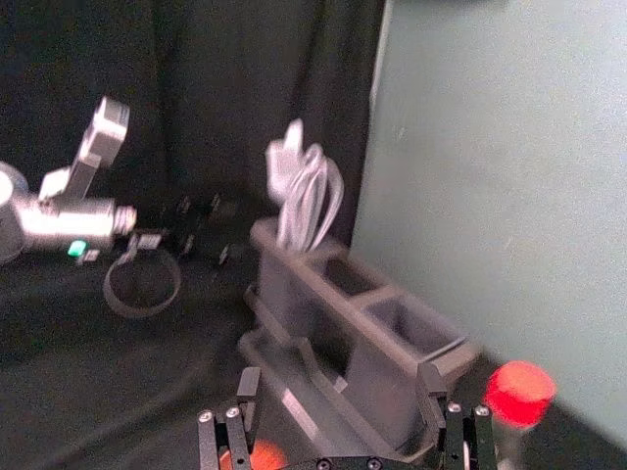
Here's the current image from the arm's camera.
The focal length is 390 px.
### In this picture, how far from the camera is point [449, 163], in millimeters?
Around 854 mm.

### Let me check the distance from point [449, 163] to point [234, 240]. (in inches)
Around 19.6 in.

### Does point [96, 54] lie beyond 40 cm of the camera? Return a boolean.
True

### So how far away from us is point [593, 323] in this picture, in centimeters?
Around 68.7 cm.

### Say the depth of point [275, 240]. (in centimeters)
Around 36.8 cm.

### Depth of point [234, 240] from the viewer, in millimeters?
Around 724 mm.

